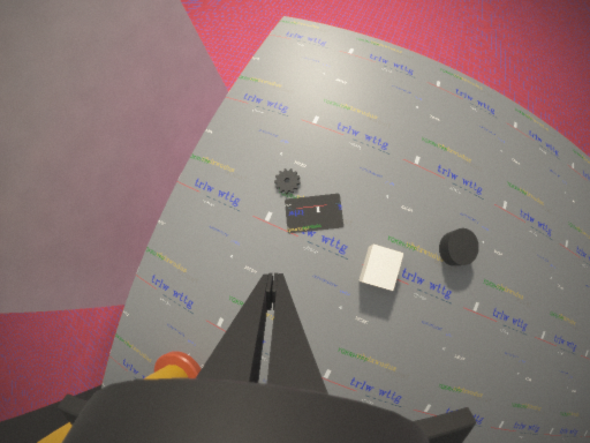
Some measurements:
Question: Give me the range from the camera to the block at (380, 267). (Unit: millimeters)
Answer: 360

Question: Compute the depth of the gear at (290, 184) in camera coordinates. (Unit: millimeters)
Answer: 428

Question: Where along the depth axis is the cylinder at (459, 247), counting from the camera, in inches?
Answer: 14.0

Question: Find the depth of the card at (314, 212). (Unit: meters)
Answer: 0.422

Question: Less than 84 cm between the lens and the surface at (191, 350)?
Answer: yes

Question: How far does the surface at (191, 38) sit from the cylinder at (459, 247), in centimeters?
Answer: 87.6

